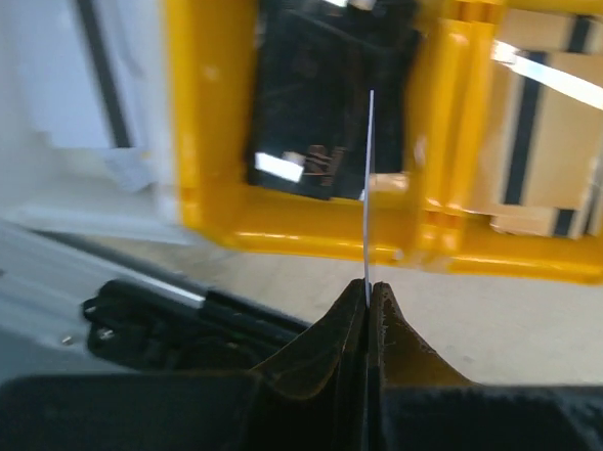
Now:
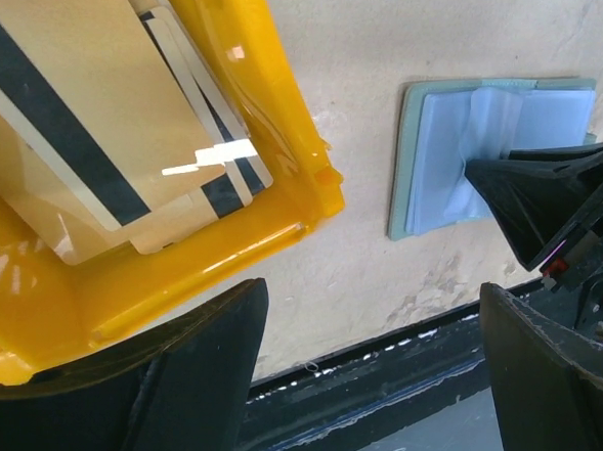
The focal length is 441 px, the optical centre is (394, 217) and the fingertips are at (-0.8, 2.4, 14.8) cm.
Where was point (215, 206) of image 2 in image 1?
[557, 227]
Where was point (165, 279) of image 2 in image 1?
[493, 253]
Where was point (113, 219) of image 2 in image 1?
[500, 196]
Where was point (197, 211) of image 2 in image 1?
[541, 223]
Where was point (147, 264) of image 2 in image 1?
[491, 237]
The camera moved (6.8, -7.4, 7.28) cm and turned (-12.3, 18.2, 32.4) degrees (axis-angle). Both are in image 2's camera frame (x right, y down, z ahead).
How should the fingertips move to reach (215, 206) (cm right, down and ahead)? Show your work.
Match in image 1: (557, 227)
Lens distortion: small
Without the rotation = (557, 227) rotated by (12.3, -18.2, -32.4) degrees = (374, 88)
Disparity in x = 374 - 215 = 159 px
Pixels from centre = 374 - 394 = -20 px
Depth = (focal length · move right - pixels from centre · move ahead) / disparity = (441 · 6.8 - (-20) · 7.28) / 159 = (2998.8 - (-145.6)) / 159 = 3144.4 / 159 = 19.8 cm
Right of the camera = (x - centre x) · depth / focal length = (215 - 394) · 19.8 / 441 = -8.0 cm
Down from the camera = (y - centre y) · depth / focal length = (206 - 217) · 19.8 / 441 = -0.5 cm
Offset = (right, down, depth) - fingertips = (-8.0, -0.5, 19.8) - (-0.8, 2.4, 14.8) = (-7.2, -2.9, 5.0) cm
Is that point where the fingertips would close? no
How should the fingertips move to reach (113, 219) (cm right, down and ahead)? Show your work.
Match in image 1: (500, 196)
Lens distortion: small
Without the rotation = (500, 196) rotated by (12.3, -18.2, -32.4) degrees = (311, 88)
Disparity in x = 311 - 113 = 198 px
Pixels from centre = 311 - 394 = -83 px
Depth = (focal length · move right - pixels from centre · move ahead) / disparity = (441 · 6.8 - (-83) · 7.28) / 198 = (2998.8 - (-604.24)) / 198 = 3603.04 / 198 = 18.2 cm
Right of the camera ≈ -11.8 cm
Down from the camera ≈ 0.1 cm
Offset = (right, down, depth) - fingertips = (-11.8, 0.1, 18.2) - (-0.8, 2.4, 14.8) = (-11.0, -2.3, 3.4) cm
Is that point where the fingertips would close? no
